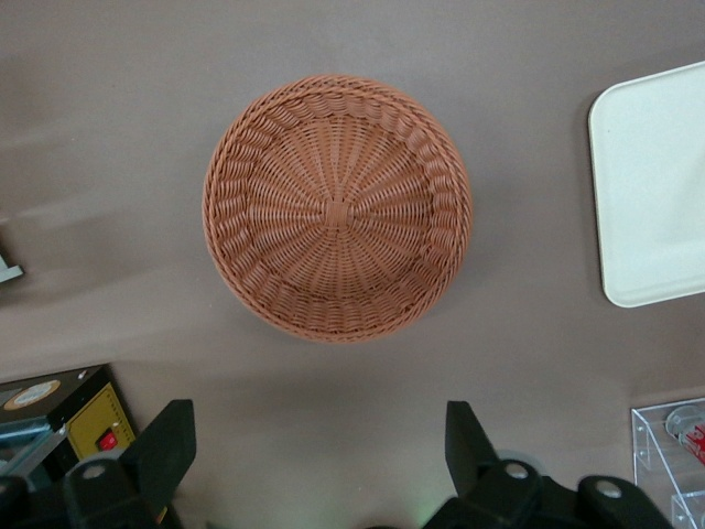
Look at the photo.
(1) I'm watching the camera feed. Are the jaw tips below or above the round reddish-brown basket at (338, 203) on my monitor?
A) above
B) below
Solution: B
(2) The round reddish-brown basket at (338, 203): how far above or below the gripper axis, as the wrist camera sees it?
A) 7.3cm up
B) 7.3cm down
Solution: A
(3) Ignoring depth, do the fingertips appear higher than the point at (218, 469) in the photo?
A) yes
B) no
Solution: A
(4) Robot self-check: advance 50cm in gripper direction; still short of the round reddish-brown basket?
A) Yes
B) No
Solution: B
